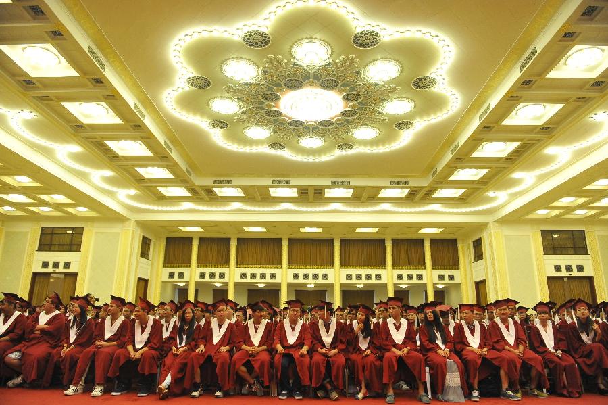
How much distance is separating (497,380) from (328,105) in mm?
5846

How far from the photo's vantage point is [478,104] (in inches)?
344

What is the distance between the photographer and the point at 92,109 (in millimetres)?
8711

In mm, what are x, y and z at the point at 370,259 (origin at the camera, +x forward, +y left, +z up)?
(18094, -2873, -2480)

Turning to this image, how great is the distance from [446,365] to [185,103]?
23.0 ft

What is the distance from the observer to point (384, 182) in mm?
13172

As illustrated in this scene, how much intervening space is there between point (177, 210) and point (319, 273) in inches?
251

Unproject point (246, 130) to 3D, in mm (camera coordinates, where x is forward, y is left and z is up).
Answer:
(9984, 1360, 1706)

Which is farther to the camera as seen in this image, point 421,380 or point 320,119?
point 320,119

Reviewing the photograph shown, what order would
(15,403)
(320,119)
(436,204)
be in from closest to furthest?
(15,403)
(320,119)
(436,204)

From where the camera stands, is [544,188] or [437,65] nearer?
[437,65]

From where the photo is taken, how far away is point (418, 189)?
1359cm

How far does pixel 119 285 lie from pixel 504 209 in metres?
13.9

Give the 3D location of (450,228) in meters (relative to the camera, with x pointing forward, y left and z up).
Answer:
(16.56, -5.78, -1.01)

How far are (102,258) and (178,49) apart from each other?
10.9m

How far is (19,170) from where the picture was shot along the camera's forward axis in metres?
10.9

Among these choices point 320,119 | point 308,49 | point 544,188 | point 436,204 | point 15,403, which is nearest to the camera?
point 15,403

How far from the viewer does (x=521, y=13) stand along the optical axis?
6.14 m

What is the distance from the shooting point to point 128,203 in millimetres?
15047

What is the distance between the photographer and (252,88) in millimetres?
8266

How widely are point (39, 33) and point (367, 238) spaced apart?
1445 cm

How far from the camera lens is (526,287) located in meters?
14.8
